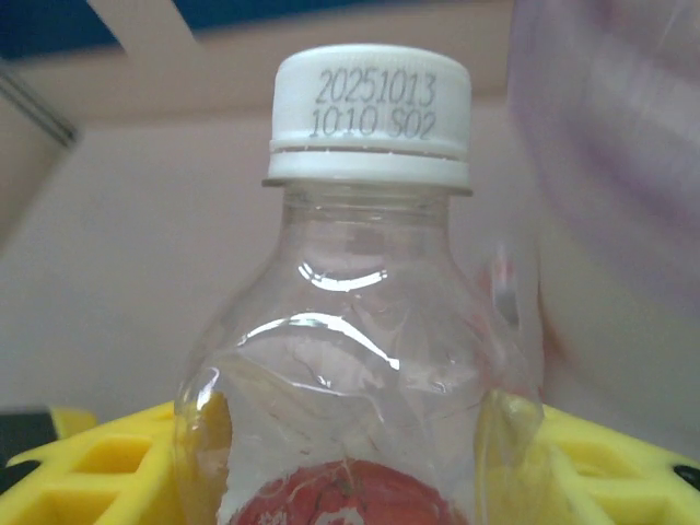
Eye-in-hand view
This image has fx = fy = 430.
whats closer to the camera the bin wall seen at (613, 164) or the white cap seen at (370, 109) That's the white cap.
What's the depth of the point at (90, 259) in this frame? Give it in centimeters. It's 60.0 cm away.
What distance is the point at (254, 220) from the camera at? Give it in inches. Its depth is about 21.5 in.
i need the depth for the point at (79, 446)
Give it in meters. I'd say 0.069 m.
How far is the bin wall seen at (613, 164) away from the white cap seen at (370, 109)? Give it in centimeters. Just about 10.3 cm.
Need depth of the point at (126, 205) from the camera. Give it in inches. 25.0 in or so.
